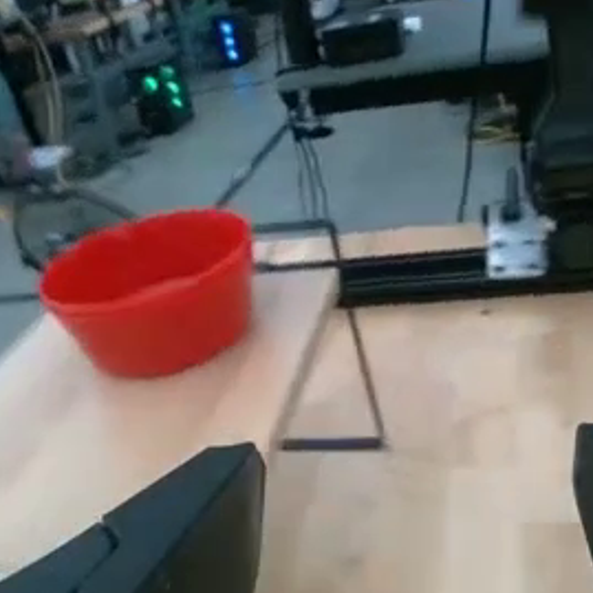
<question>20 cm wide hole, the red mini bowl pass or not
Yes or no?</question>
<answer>yes</answer>
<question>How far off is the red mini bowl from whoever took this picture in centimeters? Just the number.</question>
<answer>43.8</answer>
